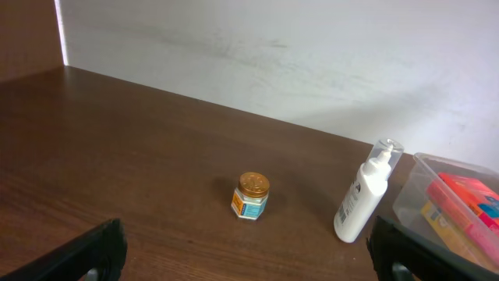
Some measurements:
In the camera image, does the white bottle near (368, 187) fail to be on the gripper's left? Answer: Yes.
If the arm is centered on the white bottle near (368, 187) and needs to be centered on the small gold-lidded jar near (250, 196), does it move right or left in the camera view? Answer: Left.
